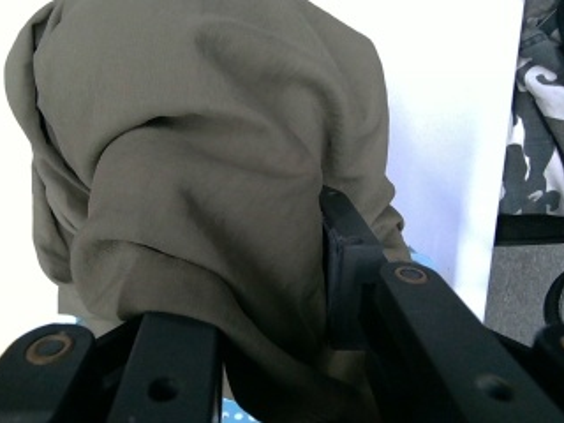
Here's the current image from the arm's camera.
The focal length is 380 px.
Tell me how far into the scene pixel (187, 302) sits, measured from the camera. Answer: Looking through the camera, pixel (187, 302) is about 6.8 cm away.
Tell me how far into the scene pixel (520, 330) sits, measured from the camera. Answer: Looking through the camera, pixel (520, 330) is about 102.3 cm away.
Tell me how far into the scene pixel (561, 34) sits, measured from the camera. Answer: Looking through the camera, pixel (561, 34) is about 36.7 cm away.
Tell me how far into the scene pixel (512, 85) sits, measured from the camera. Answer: Looking through the camera, pixel (512, 85) is about 32.5 cm away.
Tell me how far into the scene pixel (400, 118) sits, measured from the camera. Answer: Looking through the camera, pixel (400, 118) is about 33.5 cm away.
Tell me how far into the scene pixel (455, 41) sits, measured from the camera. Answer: Looking through the camera, pixel (455, 41) is about 31.8 cm away.
